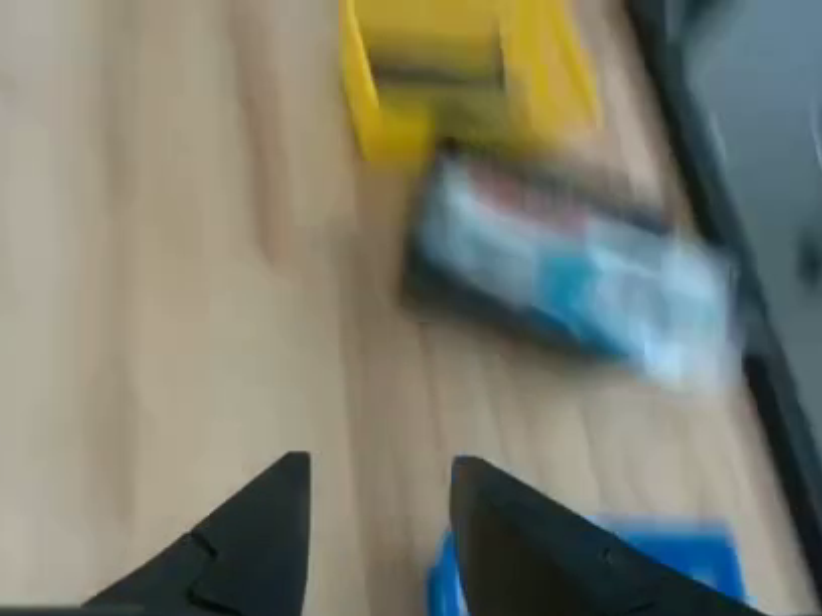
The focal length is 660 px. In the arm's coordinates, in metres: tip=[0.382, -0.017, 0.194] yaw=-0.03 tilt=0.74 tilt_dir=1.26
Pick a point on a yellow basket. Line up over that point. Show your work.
Yellow basket: pixel (466, 43)
Going straight down, the gripper lands at: (243, 554)
Offset right in the image ≈ 0.128 m
Offset up in the image ≈ 0.327 m
Image right, in the arm's axes = (cos(yaw), sin(yaw)) = (cos(-0.03), sin(-0.03)) = (1.000, -0.030)
Image up, in the arm's axes = (-sin(yaw), cos(yaw)) = (0.030, 1.000)
Move = offset right × image right + offset up × image up = 0.128 × (1.000, -0.030) + 0.327 × (0.030, 1.000) = (0.138, 0.323) m
Target = tip + move = (0.382, -0.017) + (0.138, 0.323) = (0.520, 0.306) m
Distance to move = √(0.138² + 0.323²) = 0.351 m
Lined up before the move (within 0.02 m)? 0.351 ≥ 0.02, so no
